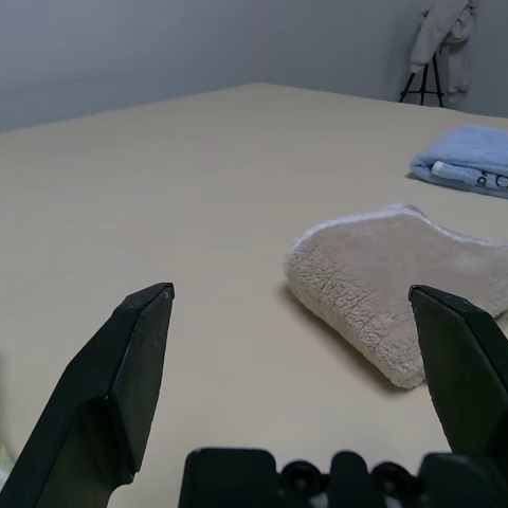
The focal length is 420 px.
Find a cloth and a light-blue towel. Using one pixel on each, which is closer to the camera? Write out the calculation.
Cloth: at (448, 23), depth: about 194.3 cm
Light-blue towel: at (478, 159), depth: about 43.9 cm
Compare the depths: 43.9 < 194.3
Closer to the camera: light-blue towel
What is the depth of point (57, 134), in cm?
76.5
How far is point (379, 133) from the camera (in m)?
0.665
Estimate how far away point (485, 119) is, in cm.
72.3
